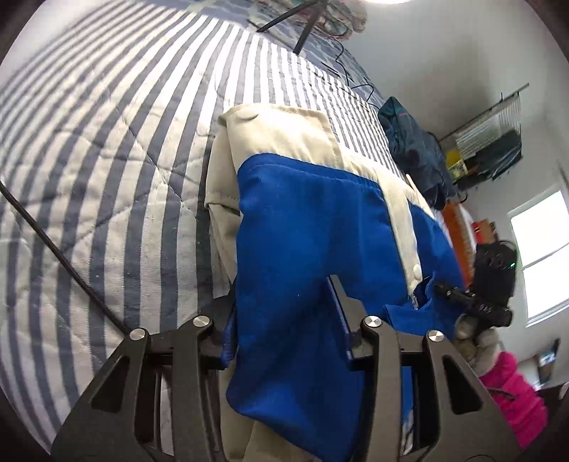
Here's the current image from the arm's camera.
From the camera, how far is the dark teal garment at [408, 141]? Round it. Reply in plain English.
In this image, the depth of the dark teal garment at [408, 141] is roughly 40 cm.
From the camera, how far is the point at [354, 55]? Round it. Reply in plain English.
In this image, the depth of the point at [354, 55] is roughly 114 cm.
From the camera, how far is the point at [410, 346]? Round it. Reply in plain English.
In this image, the depth of the point at [410, 346] is roughly 6 cm.
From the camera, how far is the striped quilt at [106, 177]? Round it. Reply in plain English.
In this image, the depth of the striped quilt at [106, 177] is roughly 9 cm.
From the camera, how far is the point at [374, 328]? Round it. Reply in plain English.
In this image, the depth of the point at [374, 328] is roughly 7 cm.
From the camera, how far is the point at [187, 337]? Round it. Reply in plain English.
In this image, the depth of the point at [187, 337] is roughly 6 cm.
